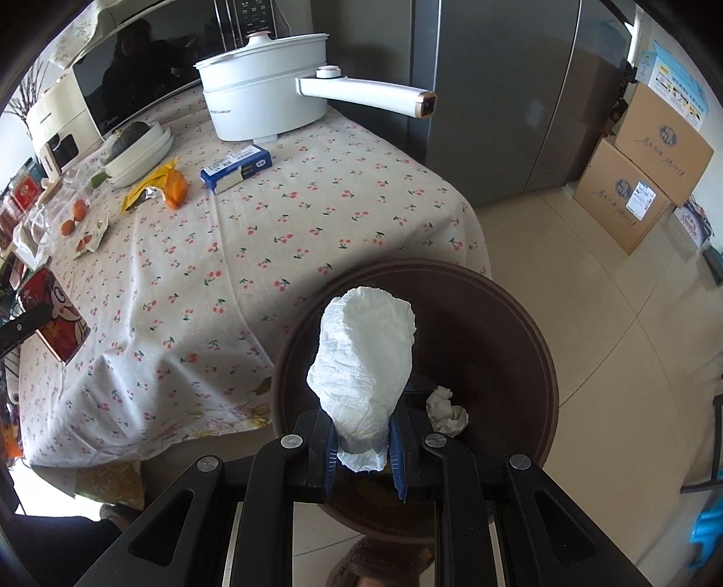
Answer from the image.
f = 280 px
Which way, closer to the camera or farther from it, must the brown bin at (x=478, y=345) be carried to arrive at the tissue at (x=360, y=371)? Closer
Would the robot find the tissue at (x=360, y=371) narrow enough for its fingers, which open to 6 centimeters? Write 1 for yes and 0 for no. 1
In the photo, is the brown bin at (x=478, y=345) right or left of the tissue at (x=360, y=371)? Right
